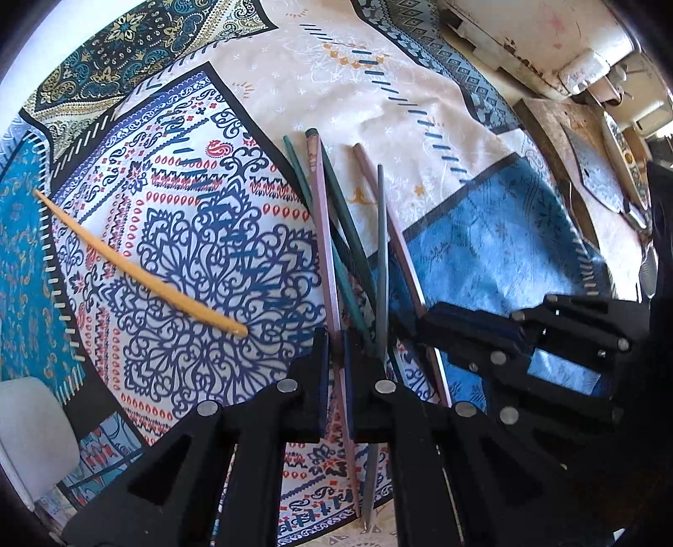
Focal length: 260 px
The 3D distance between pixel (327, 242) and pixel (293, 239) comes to 18 mm.
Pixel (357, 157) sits 141 mm from the camera.
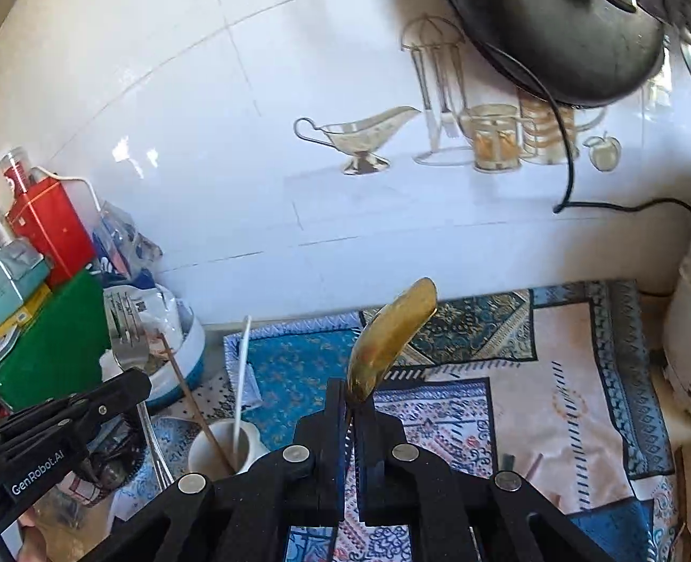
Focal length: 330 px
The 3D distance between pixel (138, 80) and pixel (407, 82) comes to 331 mm.
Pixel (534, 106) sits 263 mm from the camera.
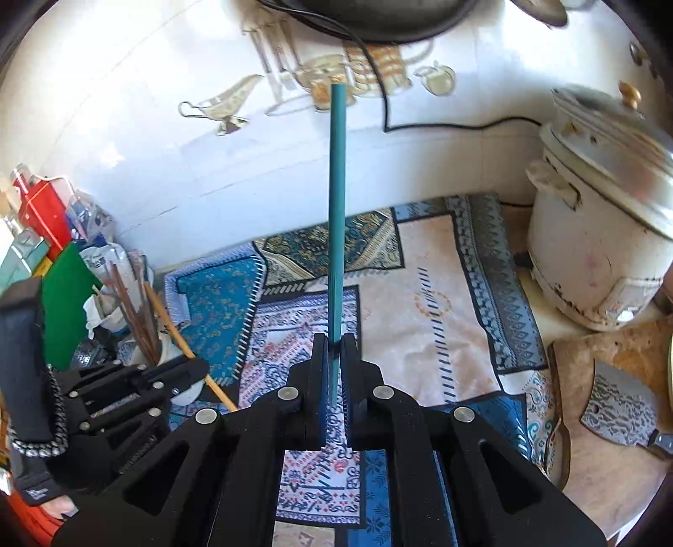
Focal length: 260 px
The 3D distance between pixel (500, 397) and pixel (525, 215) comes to 298 mm.
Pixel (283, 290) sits 431 mm from the camera.
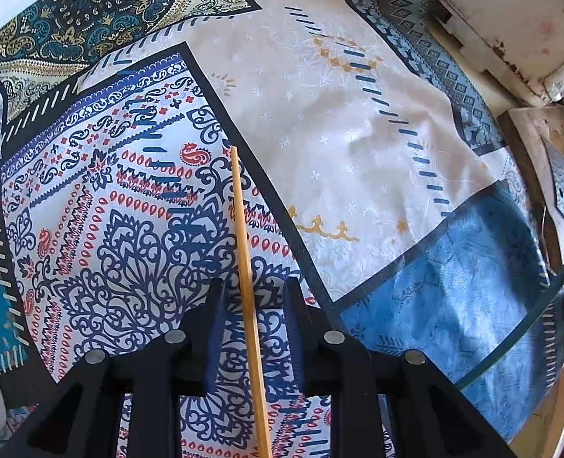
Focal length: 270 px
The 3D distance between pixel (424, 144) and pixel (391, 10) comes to 147 mm.
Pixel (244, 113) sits 129 mm from the camera.
